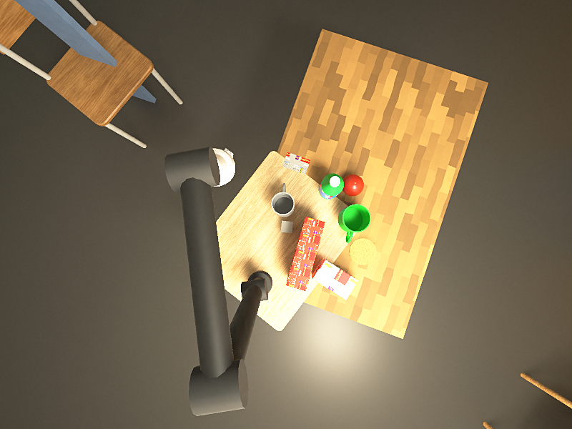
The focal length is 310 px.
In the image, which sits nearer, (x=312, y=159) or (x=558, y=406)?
(x=312, y=159)

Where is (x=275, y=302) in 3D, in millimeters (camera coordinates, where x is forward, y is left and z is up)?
(1056, 35, -301)

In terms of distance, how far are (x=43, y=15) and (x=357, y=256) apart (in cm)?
162.0

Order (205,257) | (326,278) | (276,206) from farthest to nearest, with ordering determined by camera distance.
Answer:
(276,206)
(326,278)
(205,257)

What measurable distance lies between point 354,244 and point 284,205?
274 mm

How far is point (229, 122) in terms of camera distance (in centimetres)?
206.7

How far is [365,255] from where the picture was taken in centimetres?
105.3

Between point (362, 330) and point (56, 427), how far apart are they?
2.046m

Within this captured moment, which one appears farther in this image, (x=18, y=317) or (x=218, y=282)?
(x=18, y=317)

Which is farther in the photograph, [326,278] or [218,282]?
[326,278]

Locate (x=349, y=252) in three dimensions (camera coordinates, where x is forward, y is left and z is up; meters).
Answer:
(1.056, -0.218, -0.128)

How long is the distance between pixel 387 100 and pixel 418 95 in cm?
10.8

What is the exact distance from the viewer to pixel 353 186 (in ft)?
3.301

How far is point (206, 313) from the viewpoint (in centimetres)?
44.3

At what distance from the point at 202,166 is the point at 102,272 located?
1.947 meters

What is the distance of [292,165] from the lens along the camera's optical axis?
1.083 metres

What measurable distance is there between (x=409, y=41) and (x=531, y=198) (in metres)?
1.294

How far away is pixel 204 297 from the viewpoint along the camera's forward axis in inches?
17.61

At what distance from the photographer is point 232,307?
1.992 metres

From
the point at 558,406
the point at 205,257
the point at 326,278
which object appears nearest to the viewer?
the point at 205,257

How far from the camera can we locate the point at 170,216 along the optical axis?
2040mm

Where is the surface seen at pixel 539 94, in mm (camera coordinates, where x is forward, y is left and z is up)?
(2019, -1652, 785)

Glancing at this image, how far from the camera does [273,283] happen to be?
3.478 ft
